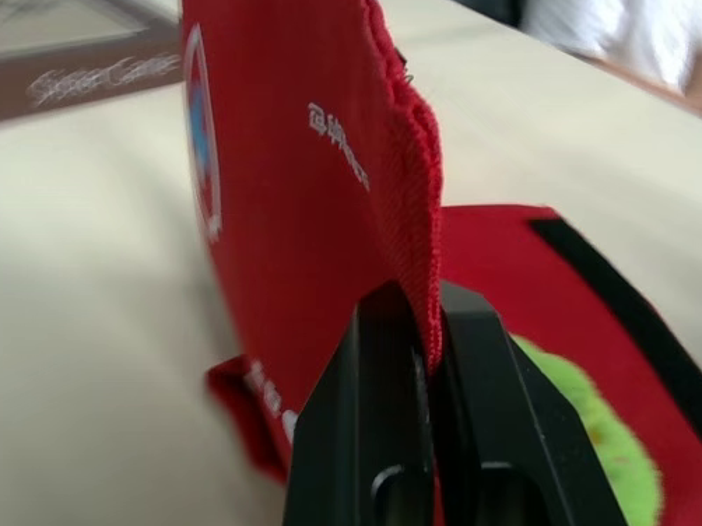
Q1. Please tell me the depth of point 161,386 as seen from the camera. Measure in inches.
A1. 7.9 in

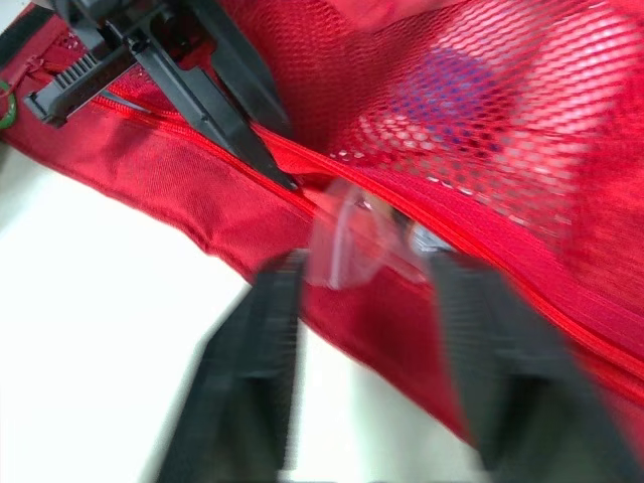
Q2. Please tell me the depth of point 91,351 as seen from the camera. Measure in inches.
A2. 5.5 in

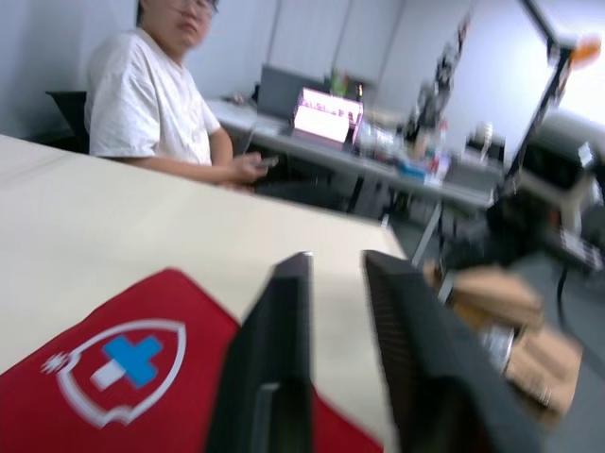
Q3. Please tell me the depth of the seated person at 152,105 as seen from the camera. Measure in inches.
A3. 33.9 in

